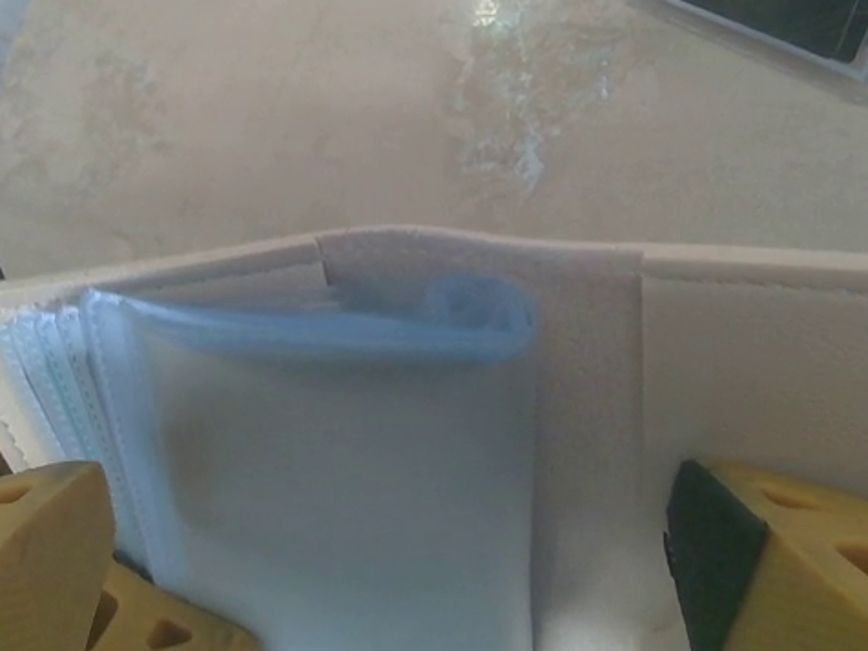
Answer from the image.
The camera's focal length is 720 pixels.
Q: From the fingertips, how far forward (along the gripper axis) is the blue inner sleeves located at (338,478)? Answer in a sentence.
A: Projected onto the approach axis, the distance from the fingertips to the blue inner sleeves located at (338,478) comes to 0.2 inches.
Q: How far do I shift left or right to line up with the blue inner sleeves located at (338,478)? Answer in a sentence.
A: Measured left/right from the fingertips, the blue inner sleeves located at (338,478) sit 0.3 inches to the left.
